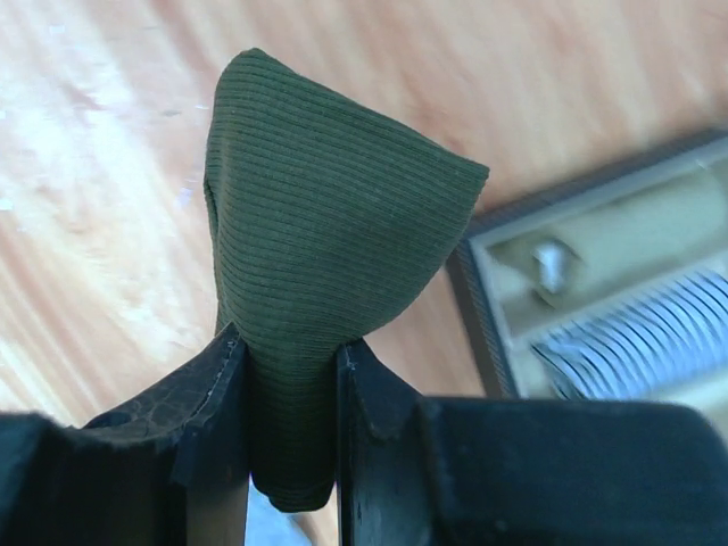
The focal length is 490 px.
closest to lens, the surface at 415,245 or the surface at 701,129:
The surface at 415,245
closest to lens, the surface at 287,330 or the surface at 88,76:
The surface at 287,330
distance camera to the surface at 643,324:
26 centimetres
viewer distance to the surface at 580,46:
29 centimetres
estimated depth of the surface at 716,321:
27 centimetres
